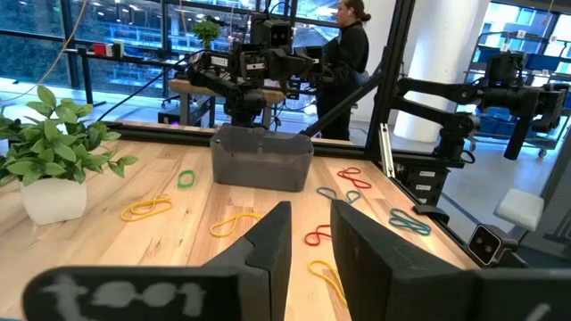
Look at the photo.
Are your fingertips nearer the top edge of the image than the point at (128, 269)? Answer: Yes.
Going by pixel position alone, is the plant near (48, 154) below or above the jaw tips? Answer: Above.
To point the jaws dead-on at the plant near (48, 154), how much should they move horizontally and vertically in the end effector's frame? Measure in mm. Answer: 279 millimeters to the left / 45 millimeters down.
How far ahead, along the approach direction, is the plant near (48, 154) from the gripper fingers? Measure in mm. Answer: Approximately 208 millimeters.
